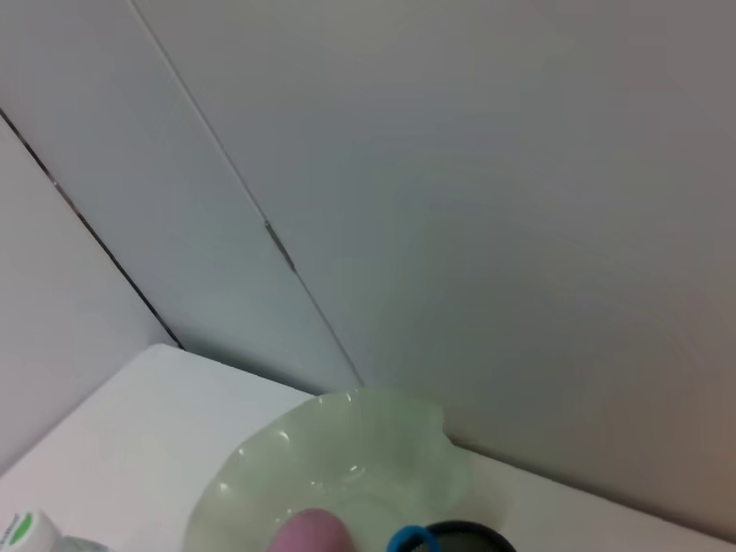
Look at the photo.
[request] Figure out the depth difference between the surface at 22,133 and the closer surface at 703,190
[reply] 0.481 m
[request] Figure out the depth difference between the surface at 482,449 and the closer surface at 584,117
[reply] 0.259 m
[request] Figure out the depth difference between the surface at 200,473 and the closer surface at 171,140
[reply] 0.131 m
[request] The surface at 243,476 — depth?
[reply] 0.549 m
